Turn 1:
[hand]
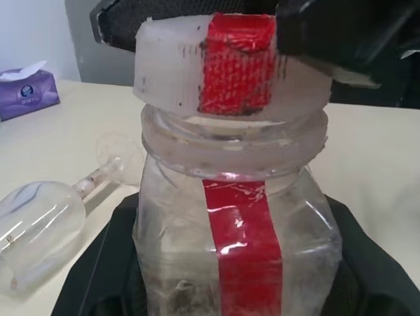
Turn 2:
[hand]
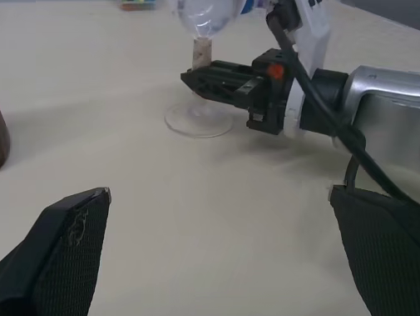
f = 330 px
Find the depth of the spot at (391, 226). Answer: 76 millimeters
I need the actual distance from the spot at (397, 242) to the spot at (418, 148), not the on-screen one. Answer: 162 millimeters
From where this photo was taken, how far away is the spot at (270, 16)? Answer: 213 millimeters
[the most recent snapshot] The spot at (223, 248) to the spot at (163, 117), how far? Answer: 163 millimeters
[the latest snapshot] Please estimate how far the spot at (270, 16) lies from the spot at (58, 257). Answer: 197 millimeters
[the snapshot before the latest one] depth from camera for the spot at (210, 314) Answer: 61 millimeters
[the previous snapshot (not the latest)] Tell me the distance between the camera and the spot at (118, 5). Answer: 69 millimeters
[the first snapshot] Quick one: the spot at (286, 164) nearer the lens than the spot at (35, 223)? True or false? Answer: True
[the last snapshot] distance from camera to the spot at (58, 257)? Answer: 64 millimeters
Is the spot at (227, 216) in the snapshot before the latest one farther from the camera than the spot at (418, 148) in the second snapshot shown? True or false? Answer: False
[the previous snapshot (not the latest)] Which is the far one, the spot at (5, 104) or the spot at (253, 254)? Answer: The spot at (5, 104)
